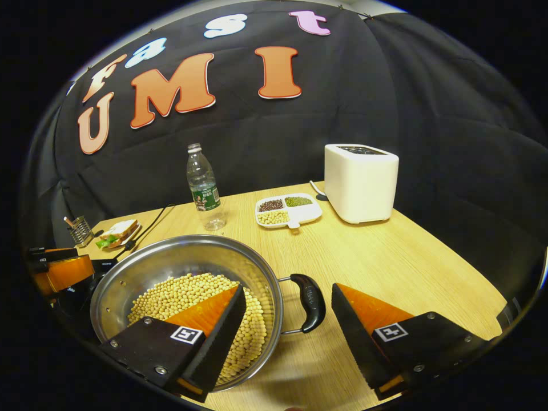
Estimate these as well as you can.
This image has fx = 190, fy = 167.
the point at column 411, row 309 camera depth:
14.9 cm
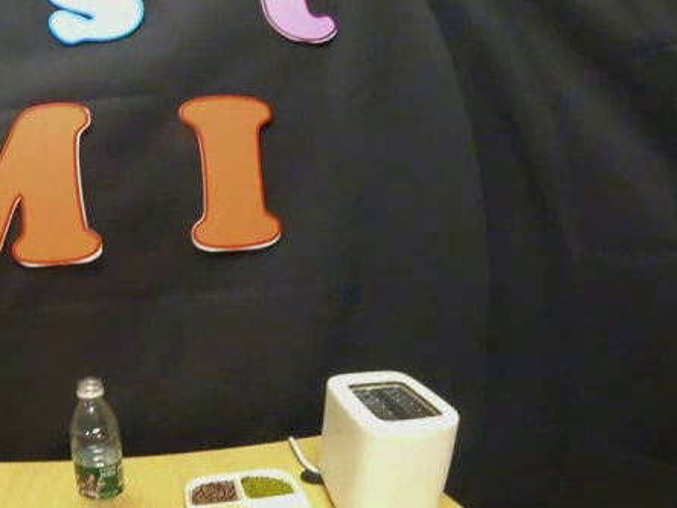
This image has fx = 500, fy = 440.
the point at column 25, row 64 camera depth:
68.7 cm
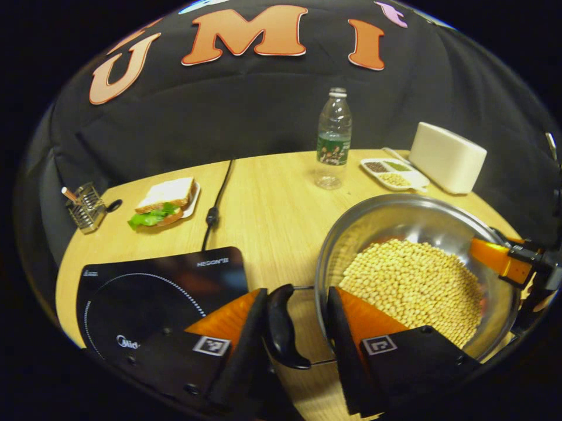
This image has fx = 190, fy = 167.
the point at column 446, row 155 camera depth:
31.2 cm
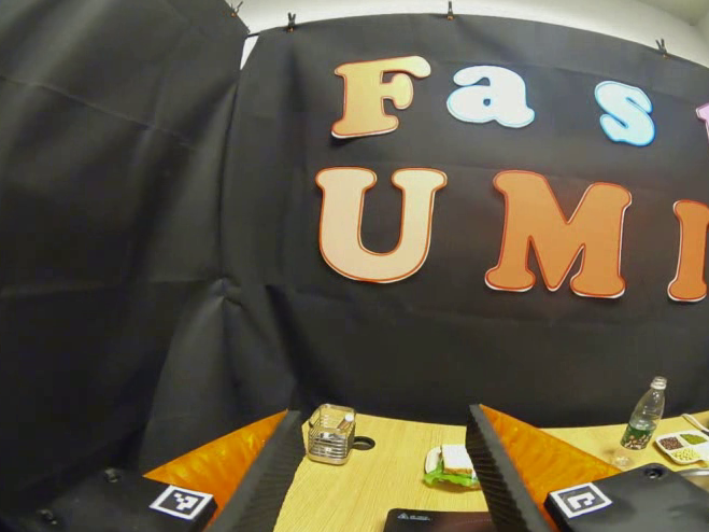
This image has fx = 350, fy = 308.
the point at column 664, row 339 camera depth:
61.5 cm
